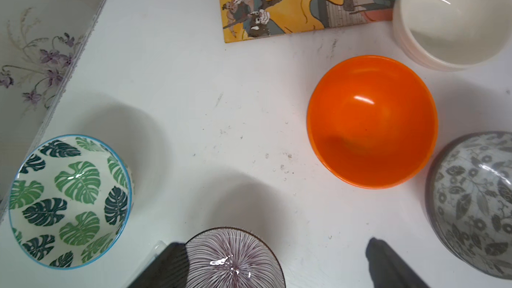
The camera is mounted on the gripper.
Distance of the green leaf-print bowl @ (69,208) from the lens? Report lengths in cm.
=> 27.9 cm
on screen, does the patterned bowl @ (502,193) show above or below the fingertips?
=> above
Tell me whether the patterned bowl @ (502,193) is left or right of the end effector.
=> right
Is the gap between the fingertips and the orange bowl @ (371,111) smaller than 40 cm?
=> yes
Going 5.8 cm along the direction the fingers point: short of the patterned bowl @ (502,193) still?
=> yes
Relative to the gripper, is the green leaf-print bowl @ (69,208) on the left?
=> yes
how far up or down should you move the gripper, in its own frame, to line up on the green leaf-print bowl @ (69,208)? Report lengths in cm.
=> down by 12.8 cm
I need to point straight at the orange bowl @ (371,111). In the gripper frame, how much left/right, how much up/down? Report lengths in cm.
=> right by 10.2 cm and down by 3.2 cm
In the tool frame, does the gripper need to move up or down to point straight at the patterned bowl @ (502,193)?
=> down
